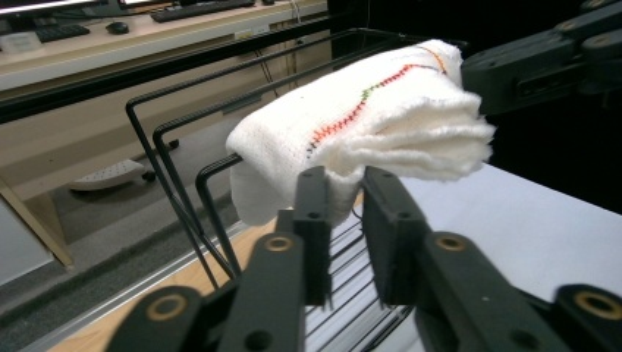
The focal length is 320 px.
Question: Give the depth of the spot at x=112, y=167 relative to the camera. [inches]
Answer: 61.6 in.

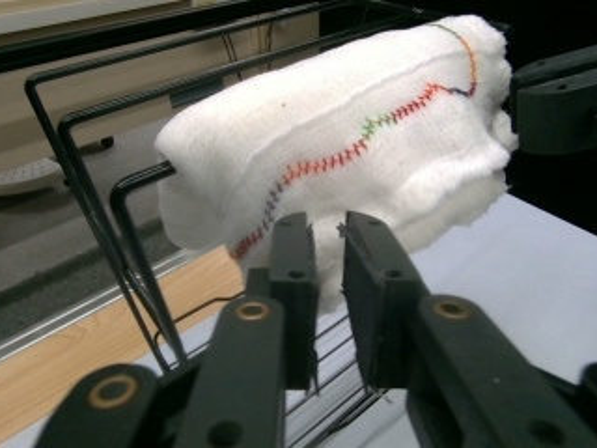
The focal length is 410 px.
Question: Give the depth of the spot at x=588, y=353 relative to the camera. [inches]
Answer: 14.2 in.

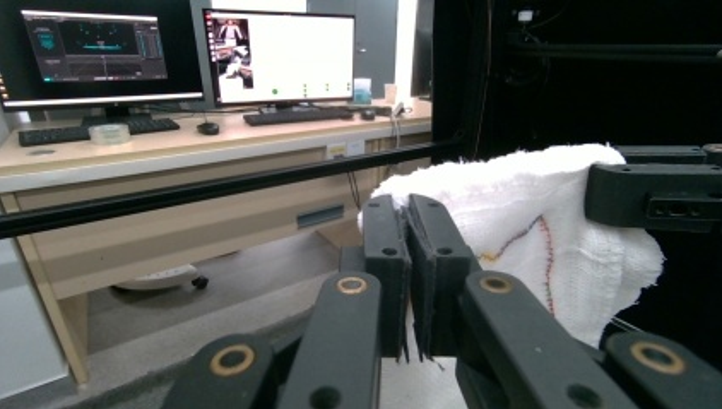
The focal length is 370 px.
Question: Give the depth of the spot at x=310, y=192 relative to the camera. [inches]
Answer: 56.7 in.

